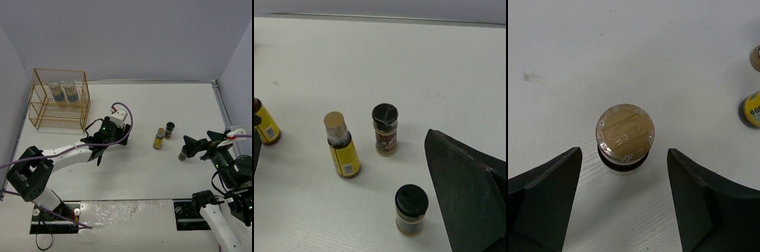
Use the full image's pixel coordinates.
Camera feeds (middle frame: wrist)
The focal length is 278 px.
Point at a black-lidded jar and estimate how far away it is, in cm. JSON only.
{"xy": [411, 209], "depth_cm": 33.3}
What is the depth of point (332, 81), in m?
0.635
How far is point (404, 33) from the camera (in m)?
0.703
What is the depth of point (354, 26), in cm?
75.3
